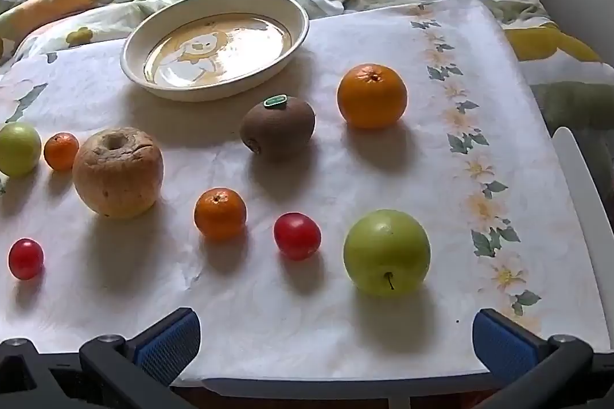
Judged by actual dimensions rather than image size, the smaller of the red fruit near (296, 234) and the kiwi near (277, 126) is the red fruit.
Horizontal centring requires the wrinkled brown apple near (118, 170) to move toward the right.
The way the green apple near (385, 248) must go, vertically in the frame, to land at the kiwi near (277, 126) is up.
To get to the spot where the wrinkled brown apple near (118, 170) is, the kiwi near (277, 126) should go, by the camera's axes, 104 mm to the left, 34 mm down and 46 mm back.
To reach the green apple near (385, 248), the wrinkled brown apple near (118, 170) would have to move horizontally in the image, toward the right.
